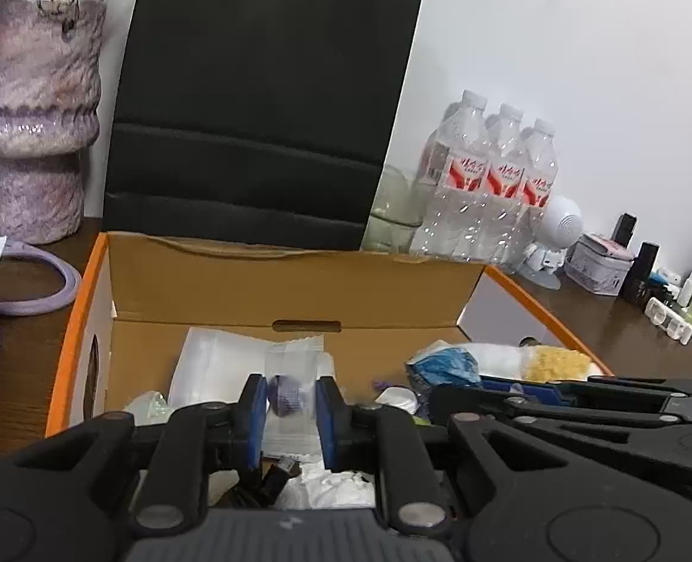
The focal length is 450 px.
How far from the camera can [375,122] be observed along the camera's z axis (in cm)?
40.0

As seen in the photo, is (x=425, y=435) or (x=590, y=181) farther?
(x=590, y=181)

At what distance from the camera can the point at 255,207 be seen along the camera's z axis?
0.412 meters

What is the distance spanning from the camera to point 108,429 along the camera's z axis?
81 millimetres

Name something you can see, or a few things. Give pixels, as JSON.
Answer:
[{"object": "purple bead", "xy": [285, 395]}]

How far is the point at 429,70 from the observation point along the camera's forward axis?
509mm

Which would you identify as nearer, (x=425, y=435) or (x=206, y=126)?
(x=425, y=435)

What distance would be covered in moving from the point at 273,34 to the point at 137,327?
0.273m

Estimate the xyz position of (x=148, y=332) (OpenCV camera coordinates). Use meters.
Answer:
(-0.144, 0.038, 0.303)

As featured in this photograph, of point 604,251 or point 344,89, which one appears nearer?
point 344,89

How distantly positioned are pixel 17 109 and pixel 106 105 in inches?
5.04

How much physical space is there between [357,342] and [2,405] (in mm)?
270

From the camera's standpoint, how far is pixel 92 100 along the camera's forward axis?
345 millimetres

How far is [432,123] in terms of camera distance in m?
0.546

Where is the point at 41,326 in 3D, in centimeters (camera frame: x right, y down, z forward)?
(-22.1, 3.5, 27.1)

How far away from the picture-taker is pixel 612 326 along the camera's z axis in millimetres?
571

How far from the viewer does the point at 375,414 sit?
0.102 metres

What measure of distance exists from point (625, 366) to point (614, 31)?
0.513 meters
